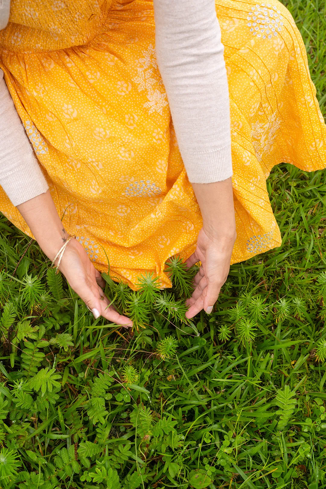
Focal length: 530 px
Q1. What is the maximum extent of the gold bracelet? Answer in cm. Leave out the unit.
A1. 6.0

Q2. Could you estimate how far the gold bracelet is from the camera? Answer in cm. Leave out the unit.
A2. 84.0

